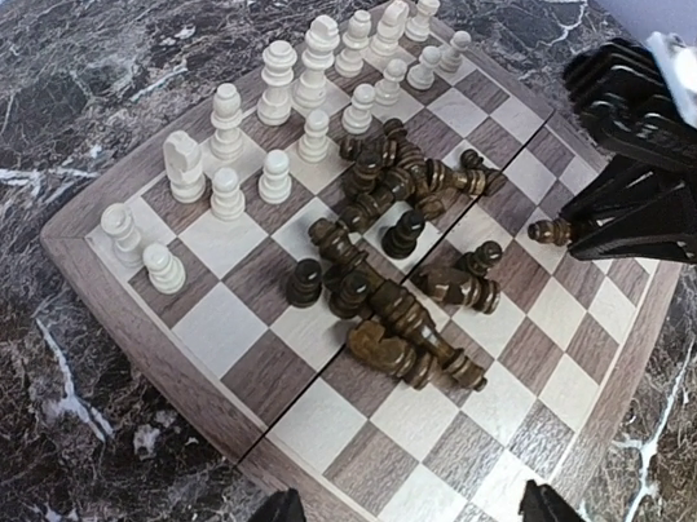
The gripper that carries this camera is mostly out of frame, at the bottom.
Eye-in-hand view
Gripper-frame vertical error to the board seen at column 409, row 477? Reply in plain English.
Go 63 millimetres down.
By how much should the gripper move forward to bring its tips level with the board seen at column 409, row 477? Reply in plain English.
The board is 64 millimetres ahead.
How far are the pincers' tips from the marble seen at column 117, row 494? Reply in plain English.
I estimate 153 millimetres.
